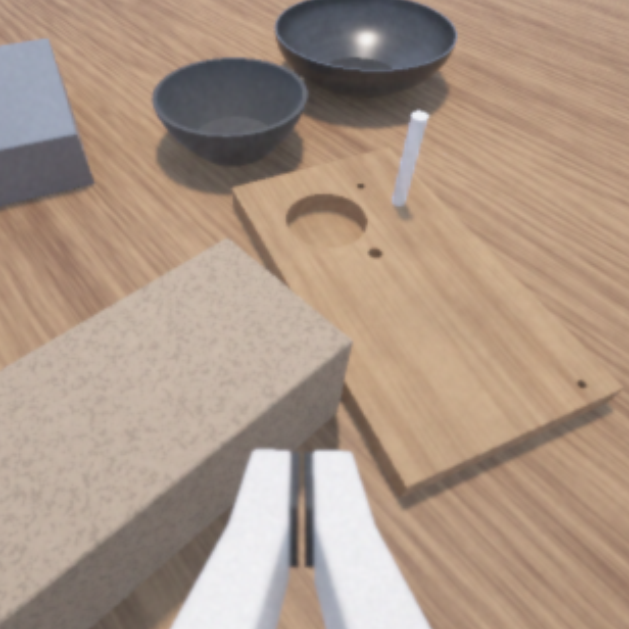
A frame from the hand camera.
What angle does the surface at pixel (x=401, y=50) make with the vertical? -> 58 deg
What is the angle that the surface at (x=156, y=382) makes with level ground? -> 0 deg
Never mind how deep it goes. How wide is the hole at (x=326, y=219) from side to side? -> 52 mm
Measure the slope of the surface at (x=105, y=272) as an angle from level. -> 0 deg
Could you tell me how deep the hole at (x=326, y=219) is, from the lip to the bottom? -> 14 mm
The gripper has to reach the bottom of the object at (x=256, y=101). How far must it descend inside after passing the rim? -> 36 mm
